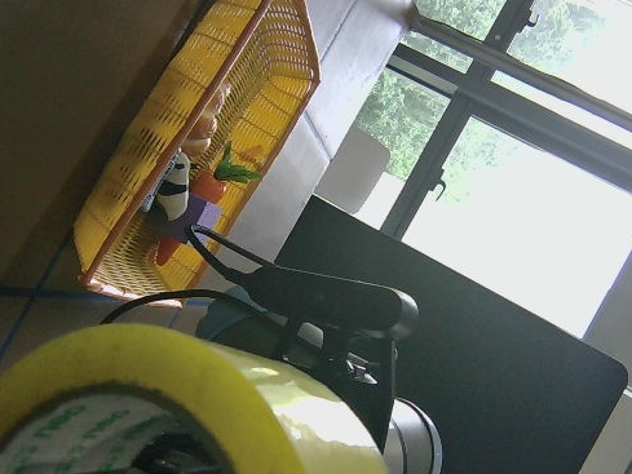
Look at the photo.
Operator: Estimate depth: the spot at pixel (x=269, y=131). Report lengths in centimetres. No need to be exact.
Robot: 88
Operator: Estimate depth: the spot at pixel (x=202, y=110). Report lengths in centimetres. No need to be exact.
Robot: 61
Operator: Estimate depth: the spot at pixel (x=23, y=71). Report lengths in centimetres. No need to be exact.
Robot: 48
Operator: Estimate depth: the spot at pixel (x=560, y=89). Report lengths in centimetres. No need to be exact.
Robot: 133
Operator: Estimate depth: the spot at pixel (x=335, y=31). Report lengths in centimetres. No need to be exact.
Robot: 104
